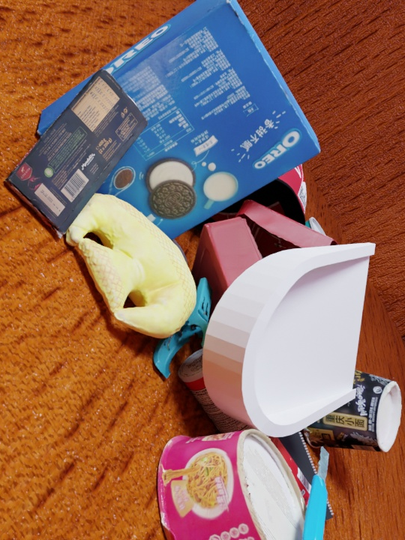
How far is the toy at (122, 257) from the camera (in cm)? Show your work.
Edge pixels: (92, 196), (176, 332)
Real size across the line of sight ≈ 16.5 cm
Apparent size = √((176 − 92)² + (332 − 196)²) = 160 px
Focal length ≈ 690 px
Distance = focal length × real size / apparent size = 690 × 16.5 / 160 = 71.2 cm
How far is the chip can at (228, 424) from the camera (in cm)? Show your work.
Edge pixels: (184, 360), (306, 499)
Real size across the line of sight ≈ 20.6 cm
Apparent size = √((306 − 184)² + (499 − 360)²) = 185 px
Distance = focal length × real size / apparent size = 690 × 20.6 / 185 = 76.8 cm
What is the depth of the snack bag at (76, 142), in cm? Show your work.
Edge pixels: (126, 94), (32, 208)
Real size across the line of sight ≈ 14.0 cm
Apparent size = √((126 − 32)² + (208 − 94)²) = 148 px
Distance = focal length × real size / apparent size = 690 × 14.0 / 148 = 65.3 cm
